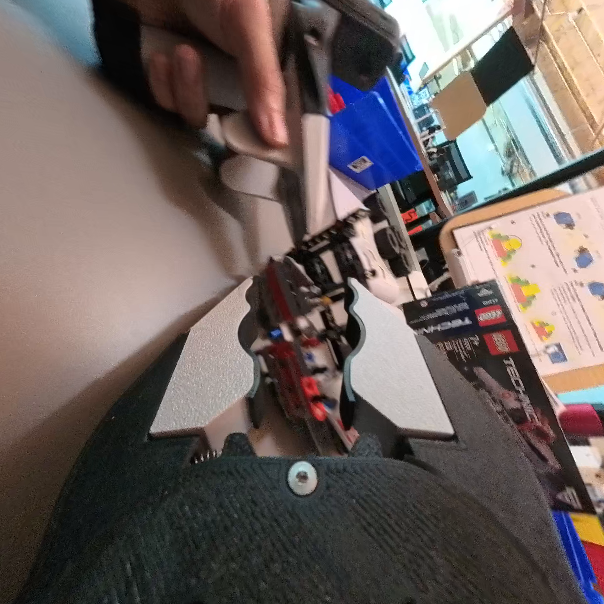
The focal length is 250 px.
Of the printed sheet seen at [539, 277] and the point at [81, 438], the lower depth value goes to the point at [81, 438].
How much farther the point at [46, 27] is than the point at [180, 360] from the camera: 0.05 m.
When the point at [520, 325] and the point at [478, 92] are compared by camera distance, the farther is the point at [478, 92].
Between the point at [546, 540] and the point at [558, 515], the one that lies farther from the camera is the point at [558, 515].
The segment joining the point at [180, 360] and the printed sheet seen at [539, 277] has a length of 0.58 m.
A straight line from the point at [520, 325] to the point at [478, 92] would be 1.85 m long.
